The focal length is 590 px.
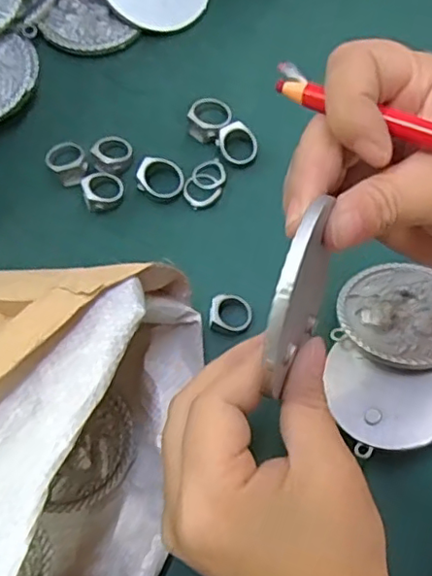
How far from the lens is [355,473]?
0.194m

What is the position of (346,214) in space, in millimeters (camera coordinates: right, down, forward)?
(47, -25, 212)

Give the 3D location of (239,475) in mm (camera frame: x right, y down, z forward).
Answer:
(8, 60, 181)

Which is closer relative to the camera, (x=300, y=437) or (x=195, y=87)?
(x=300, y=437)

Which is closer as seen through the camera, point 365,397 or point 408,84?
point 408,84

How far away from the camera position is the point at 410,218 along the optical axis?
21.7cm

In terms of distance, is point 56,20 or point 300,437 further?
point 56,20

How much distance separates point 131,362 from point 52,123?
17.3 centimetres

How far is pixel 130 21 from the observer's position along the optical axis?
41.7 centimetres

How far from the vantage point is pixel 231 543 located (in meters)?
0.171

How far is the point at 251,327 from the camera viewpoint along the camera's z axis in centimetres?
33.6

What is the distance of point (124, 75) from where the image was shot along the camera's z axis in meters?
0.420

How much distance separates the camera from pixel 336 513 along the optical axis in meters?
0.184

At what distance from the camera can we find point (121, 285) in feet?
0.841

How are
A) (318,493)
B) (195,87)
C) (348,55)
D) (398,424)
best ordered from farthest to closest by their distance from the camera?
(195,87), (398,424), (348,55), (318,493)

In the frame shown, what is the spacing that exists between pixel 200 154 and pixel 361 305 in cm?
14.2

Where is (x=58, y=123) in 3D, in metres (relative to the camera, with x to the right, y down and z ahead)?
(-0.096, -0.099, 0.407)

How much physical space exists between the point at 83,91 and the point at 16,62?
0.131 ft

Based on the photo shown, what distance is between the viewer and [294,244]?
0.668 ft

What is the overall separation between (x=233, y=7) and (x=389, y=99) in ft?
0.783

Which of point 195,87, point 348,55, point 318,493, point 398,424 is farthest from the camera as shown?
point 195,87

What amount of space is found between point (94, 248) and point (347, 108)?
205mm
